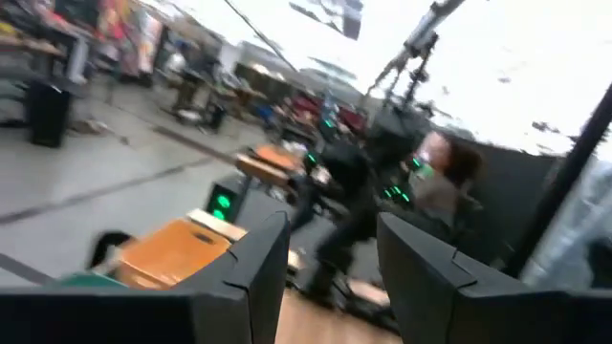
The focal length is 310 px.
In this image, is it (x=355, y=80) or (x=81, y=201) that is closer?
(x=81, y=201)

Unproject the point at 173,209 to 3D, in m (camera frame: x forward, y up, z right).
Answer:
(2.641, -0.302, -1.150)

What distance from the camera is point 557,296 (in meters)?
0.04

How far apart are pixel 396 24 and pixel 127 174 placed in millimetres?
3888

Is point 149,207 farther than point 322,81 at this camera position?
No

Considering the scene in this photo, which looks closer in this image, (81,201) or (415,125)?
(415,125)

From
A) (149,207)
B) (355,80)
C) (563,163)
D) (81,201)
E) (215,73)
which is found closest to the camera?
(563,163)

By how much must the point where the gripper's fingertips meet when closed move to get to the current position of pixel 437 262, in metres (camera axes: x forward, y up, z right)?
(-0.040, -0.001, 0.019)

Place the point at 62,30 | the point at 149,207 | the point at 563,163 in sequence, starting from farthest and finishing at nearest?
the point at 62,30 > the point at 149,207 > the point at 563,163

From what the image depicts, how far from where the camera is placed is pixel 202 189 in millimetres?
3258

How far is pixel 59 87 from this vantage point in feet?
9.10

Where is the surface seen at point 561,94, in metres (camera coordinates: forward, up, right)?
(3.698, 0.972, 3.069)

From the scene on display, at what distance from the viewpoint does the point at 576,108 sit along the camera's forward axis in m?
3.67

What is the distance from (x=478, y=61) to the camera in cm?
395.2

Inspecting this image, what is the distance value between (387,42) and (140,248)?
472.3 centimetres

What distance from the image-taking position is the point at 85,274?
42.3cm

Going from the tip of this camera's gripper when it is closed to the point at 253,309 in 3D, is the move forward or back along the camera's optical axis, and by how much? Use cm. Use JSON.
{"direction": "back", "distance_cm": 5.1}

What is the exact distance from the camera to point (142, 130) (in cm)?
431.0

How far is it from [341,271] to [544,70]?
4.33m

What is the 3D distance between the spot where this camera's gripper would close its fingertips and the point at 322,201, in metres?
0.33

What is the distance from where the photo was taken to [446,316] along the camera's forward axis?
0.06 metres

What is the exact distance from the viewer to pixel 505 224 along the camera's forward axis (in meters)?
2.95

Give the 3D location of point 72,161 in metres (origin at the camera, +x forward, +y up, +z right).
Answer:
(2.752, 0.121, -2.118)

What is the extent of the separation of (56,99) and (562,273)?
430.7cm

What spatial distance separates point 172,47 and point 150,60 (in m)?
0.49

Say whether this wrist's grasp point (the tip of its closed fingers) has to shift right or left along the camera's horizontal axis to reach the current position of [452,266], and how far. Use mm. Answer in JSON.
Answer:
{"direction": "right", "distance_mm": 22}

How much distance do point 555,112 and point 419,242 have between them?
486.7cm
